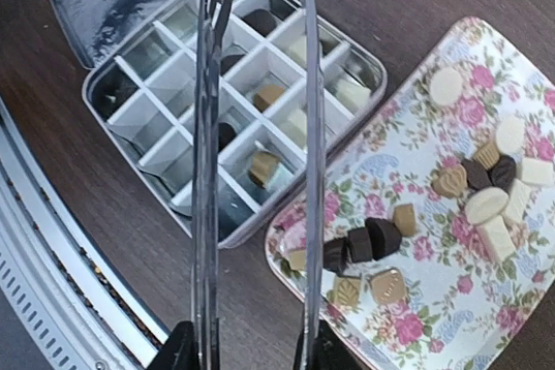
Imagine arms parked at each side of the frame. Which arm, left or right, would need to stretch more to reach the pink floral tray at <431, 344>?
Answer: left
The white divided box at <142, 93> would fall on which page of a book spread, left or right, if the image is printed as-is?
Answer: left
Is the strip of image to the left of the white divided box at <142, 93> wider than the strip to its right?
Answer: no
